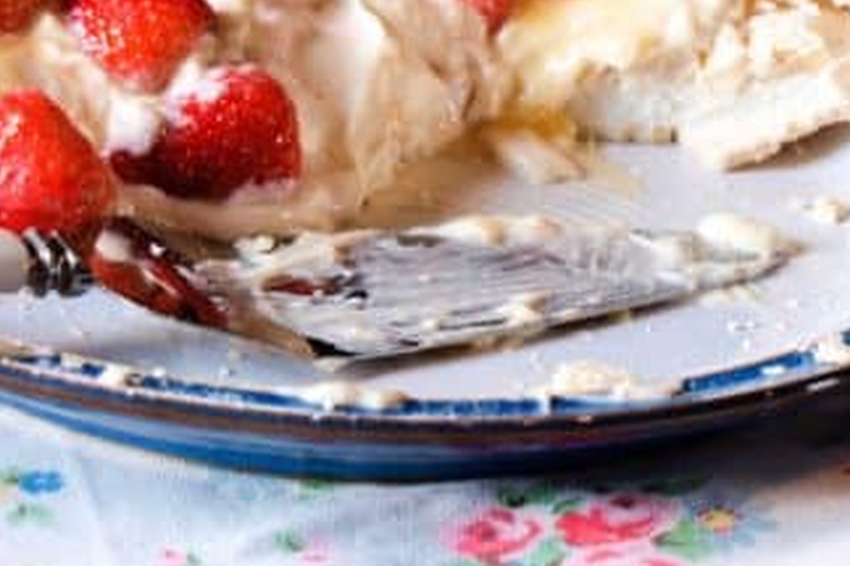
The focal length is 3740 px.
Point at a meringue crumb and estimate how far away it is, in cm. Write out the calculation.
Location: (596, 383)
Edges: (538, 388), (675, 388)
Span in the image = 675 - 538 = 137 px
True span ~ 2.7 cm
Distance from the camera = focal length * true span / span in the image = 3740 * 2.7 / 137 = 73.7 cm
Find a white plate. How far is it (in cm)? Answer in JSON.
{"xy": [493, 398], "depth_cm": 71.6}
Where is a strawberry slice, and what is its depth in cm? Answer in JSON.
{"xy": [19, 172], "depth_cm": 77.2}
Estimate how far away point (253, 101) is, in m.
0.817
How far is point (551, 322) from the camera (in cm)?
76.4
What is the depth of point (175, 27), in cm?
82.3
